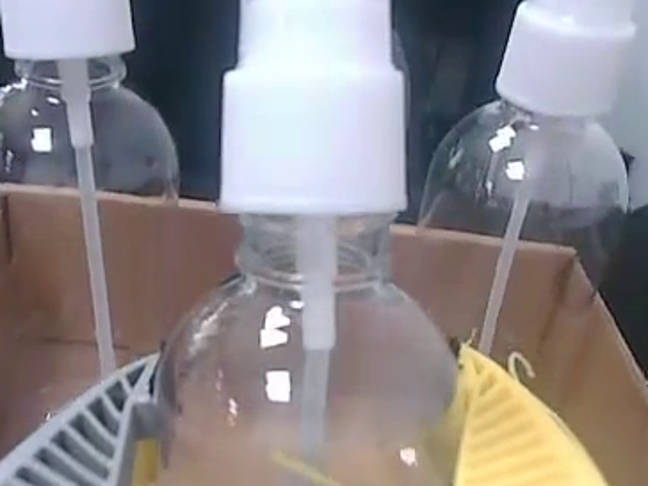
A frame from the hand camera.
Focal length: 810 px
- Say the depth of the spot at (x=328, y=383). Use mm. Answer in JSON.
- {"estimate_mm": 103}
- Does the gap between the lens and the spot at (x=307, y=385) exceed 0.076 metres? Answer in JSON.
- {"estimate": true}
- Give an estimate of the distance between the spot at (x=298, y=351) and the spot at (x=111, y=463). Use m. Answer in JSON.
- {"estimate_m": 0.027}
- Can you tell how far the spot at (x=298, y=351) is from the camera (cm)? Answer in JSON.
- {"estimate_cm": 10.4}
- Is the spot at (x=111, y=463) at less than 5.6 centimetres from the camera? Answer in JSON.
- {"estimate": false}
